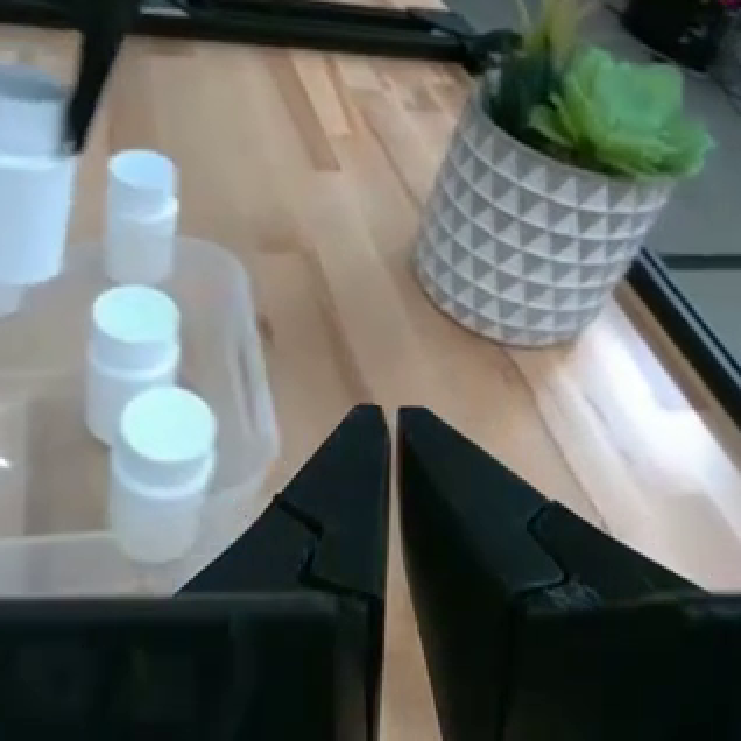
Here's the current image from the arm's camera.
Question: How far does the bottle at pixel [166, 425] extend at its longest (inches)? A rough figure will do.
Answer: It comes to about 3 inches.

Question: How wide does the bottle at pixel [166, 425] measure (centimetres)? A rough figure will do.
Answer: I'd estimate 4 centimetres.

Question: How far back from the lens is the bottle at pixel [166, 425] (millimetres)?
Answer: Depth: 285 millimetres.

